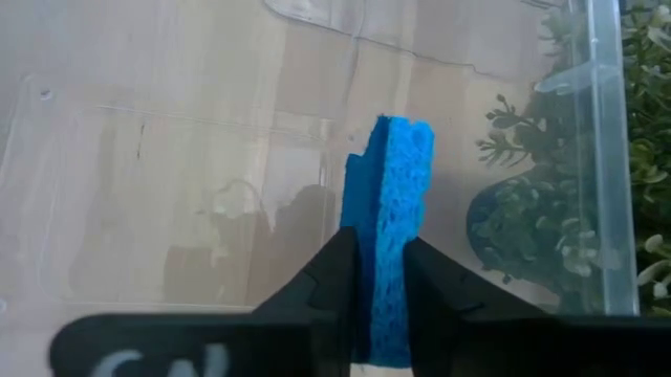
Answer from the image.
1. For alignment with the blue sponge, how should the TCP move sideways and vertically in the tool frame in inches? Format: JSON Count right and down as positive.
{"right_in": 0.2, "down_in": -1.1}
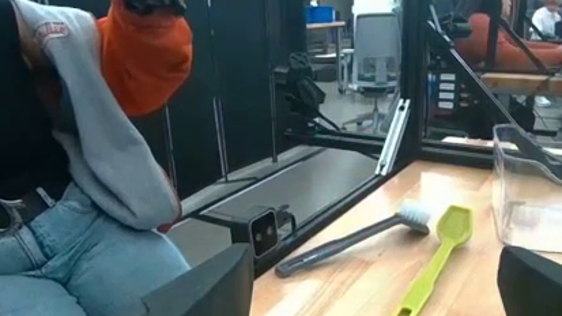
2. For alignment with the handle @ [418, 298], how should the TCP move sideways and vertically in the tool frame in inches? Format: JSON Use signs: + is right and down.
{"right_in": 2.5, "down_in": 6.6}
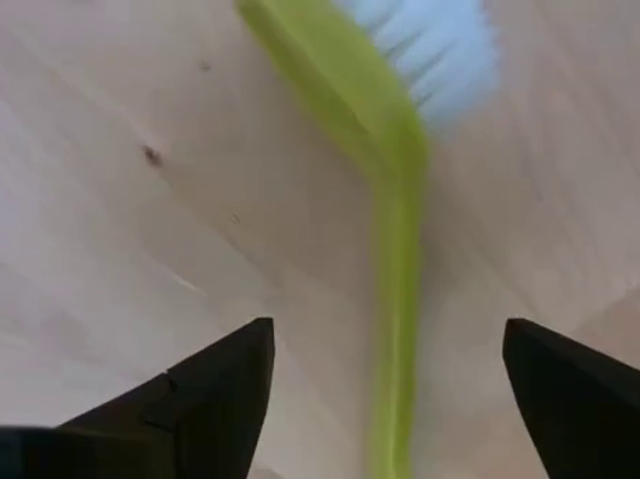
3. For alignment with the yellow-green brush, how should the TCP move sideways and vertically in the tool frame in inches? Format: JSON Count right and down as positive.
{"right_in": 0.1, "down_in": -2.4}
